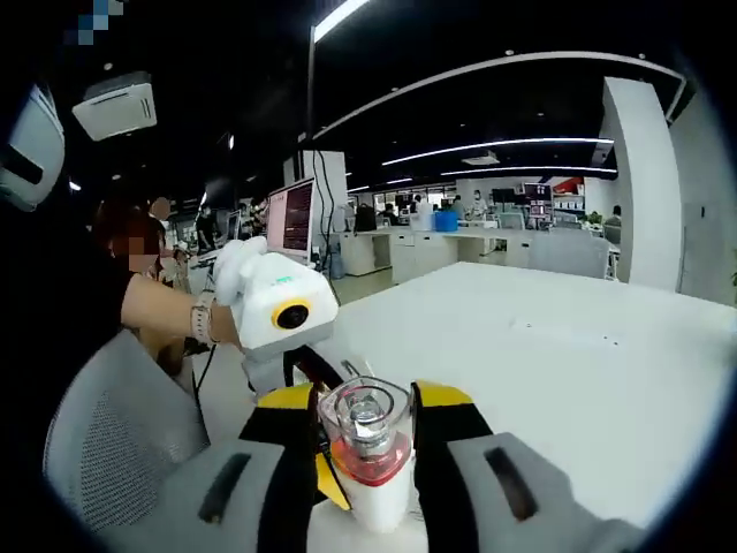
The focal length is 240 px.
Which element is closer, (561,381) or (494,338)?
(561,381)

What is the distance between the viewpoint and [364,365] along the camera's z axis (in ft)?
0.597

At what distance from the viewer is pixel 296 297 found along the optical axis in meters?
0.142

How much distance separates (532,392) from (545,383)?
0.110 ft

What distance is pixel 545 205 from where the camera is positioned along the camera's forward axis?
3693mm

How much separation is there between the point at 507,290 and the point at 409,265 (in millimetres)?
2430

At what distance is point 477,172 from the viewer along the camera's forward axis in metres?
4.874

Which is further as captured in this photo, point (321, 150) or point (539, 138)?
point (321, 150)

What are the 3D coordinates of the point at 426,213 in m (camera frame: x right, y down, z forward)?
(0.757, -0.786, 2.943)

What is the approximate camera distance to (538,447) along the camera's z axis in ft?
0.553

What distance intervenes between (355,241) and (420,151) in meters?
2.595

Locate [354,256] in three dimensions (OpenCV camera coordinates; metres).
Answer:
(-0.199, -0.308, 3.825)

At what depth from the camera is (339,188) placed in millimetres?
4443

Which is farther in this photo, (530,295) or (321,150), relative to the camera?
(321,150)

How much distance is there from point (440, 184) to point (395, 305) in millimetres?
5182

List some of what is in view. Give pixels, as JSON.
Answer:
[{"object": "bottle", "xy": [366, 449]}]

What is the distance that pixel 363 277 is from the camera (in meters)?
3.886

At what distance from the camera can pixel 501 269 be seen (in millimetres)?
934
